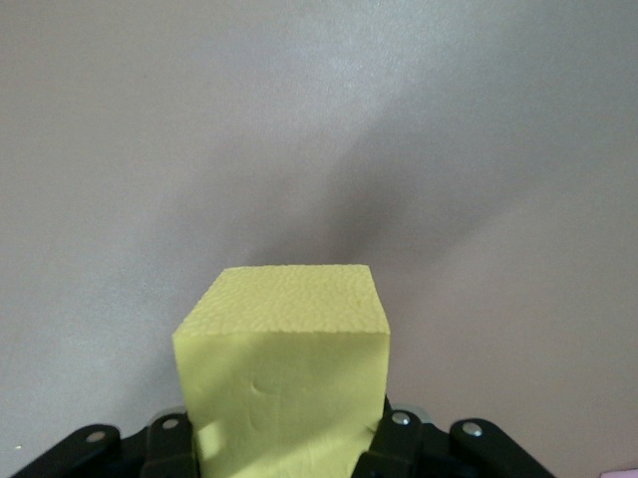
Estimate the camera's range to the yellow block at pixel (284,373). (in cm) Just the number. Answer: 10.4
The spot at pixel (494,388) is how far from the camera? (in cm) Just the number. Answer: 25.6
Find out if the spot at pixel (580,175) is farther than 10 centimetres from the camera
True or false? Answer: true
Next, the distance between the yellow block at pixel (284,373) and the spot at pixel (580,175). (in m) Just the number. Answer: 0.206
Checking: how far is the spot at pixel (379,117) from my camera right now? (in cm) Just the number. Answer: 21.1
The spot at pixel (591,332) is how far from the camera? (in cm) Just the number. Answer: 24.3
